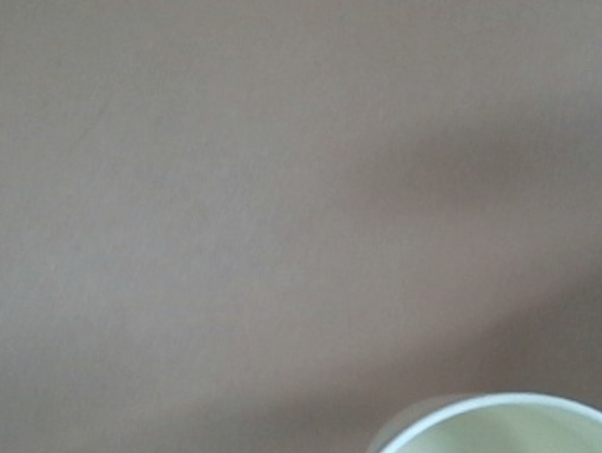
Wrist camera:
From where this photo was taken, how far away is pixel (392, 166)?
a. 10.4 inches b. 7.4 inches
a.

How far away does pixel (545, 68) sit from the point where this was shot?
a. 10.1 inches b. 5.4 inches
a.

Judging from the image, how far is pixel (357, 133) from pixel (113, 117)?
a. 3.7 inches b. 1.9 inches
a.

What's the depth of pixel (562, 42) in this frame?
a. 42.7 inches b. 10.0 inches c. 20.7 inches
b.

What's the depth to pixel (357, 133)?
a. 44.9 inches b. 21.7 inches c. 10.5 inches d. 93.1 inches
c.

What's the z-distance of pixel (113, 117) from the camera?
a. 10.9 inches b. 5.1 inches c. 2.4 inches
a.

